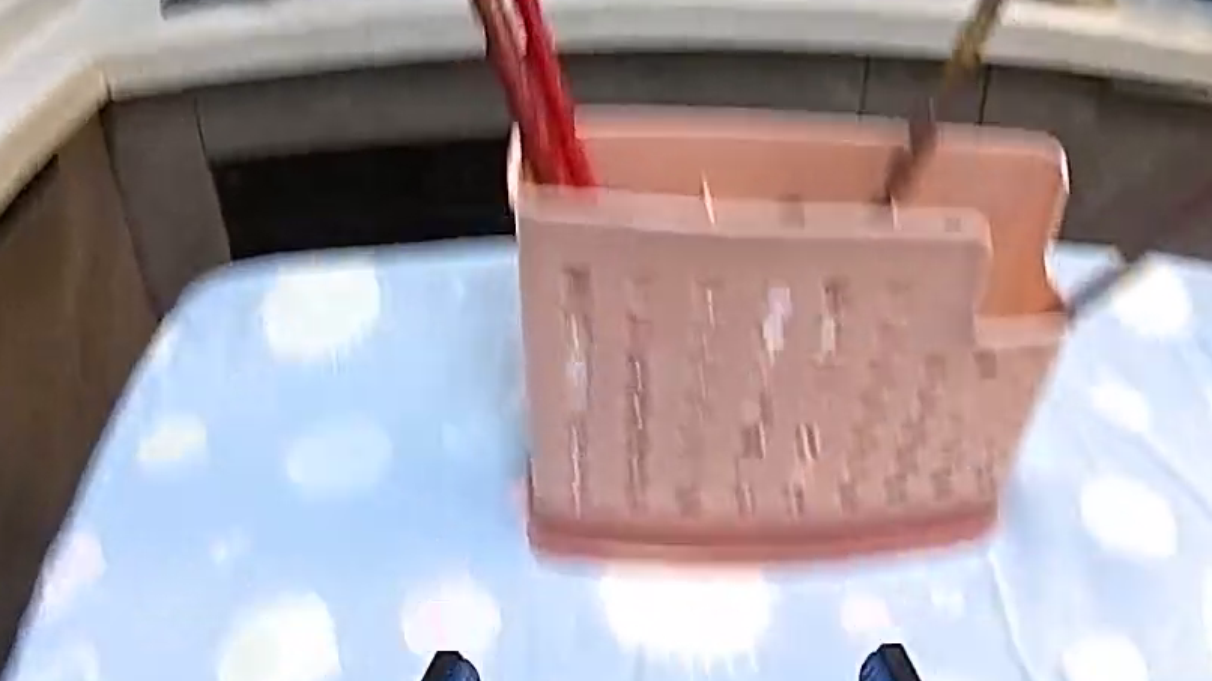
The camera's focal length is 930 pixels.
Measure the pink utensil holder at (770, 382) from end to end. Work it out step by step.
True size ≈ 16.1 cm
Opposite edges: (783, 563), (793, 114)
Size in pixels = √((793 − 783)² + (563 − 114)²) = 449 px
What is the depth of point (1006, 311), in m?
0.33
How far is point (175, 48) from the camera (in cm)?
65.6
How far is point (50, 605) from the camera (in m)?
0.30
